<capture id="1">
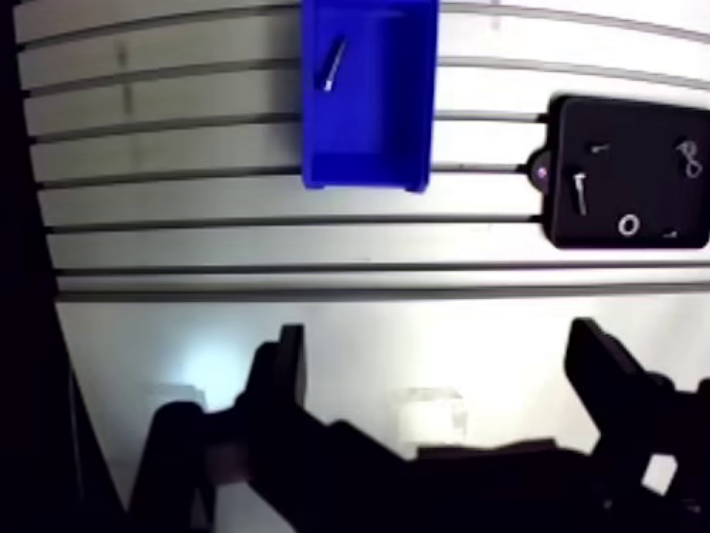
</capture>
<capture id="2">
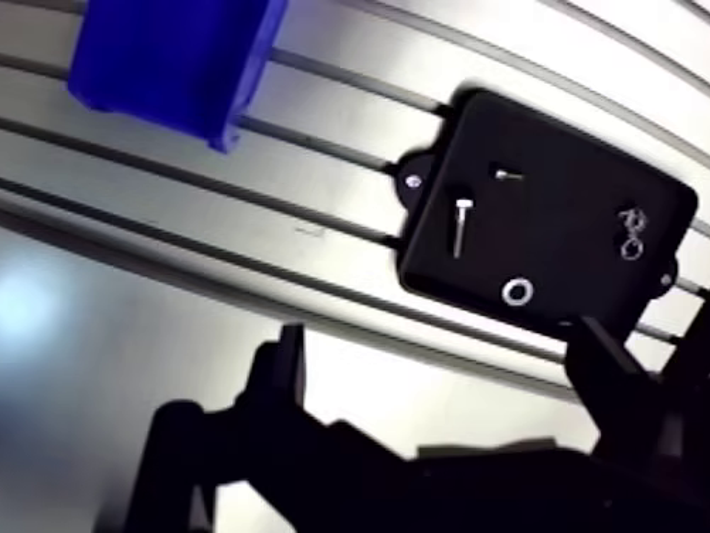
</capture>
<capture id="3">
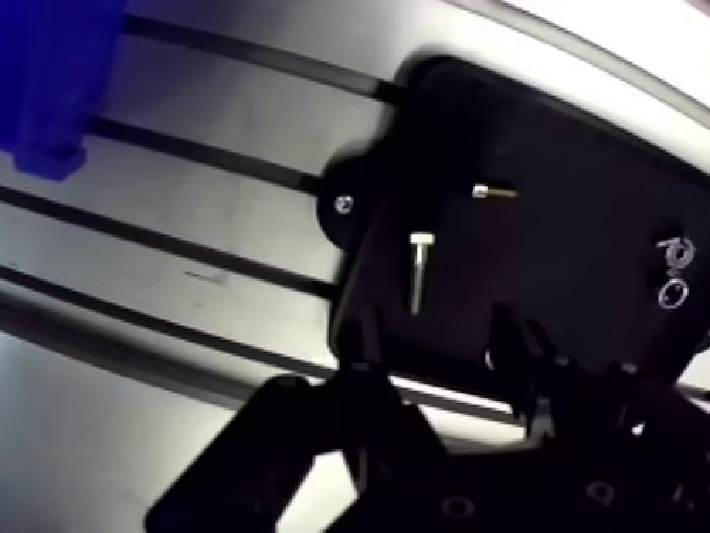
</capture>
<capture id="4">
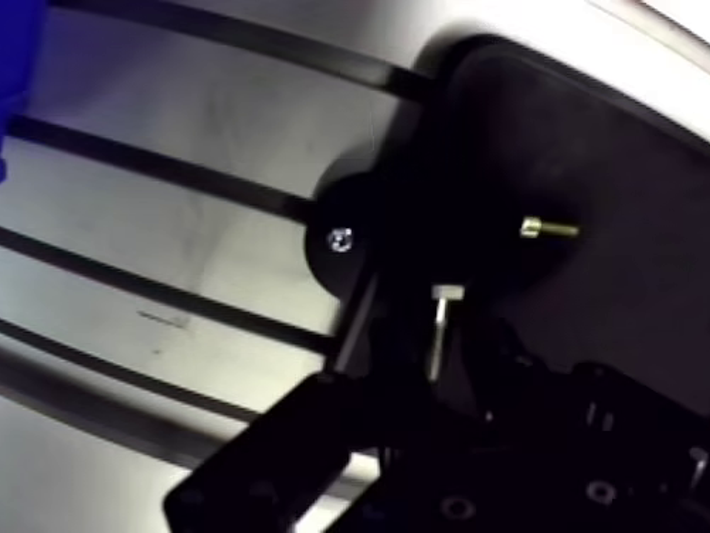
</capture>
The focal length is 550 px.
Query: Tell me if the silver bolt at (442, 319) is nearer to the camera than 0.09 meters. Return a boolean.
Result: false
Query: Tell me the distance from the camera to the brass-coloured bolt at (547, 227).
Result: 0.162 meters
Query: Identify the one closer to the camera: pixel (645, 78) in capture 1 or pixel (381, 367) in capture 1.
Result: pixel (645, 78) in capture 1
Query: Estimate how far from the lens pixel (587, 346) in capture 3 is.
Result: 0.274 meters
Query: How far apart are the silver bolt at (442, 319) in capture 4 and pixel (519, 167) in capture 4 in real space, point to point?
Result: 0.055 meters
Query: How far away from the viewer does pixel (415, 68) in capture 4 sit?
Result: 0.151 meters
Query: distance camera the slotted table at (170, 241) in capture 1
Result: 0.527 meters
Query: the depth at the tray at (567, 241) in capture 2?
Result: 0.379 meters
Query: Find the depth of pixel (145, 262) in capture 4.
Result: 0.189 meters
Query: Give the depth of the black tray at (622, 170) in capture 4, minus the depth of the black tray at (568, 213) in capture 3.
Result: -0.082 meters
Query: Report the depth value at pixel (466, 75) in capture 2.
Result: 0.336 meters
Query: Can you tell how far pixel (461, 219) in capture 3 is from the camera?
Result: 0.242 meters
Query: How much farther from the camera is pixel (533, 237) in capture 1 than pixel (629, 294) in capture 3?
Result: 0.264 meters
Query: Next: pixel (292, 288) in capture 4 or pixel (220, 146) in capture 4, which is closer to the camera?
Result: pixel (220, 146) in capture 4
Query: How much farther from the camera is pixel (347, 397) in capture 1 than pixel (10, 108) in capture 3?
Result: 0.381 meters
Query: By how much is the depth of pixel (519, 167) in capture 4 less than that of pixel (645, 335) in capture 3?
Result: 0.111 meters
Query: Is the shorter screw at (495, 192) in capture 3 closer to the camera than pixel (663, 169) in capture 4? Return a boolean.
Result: false
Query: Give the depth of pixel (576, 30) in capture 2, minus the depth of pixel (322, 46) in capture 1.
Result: -0.132 meters
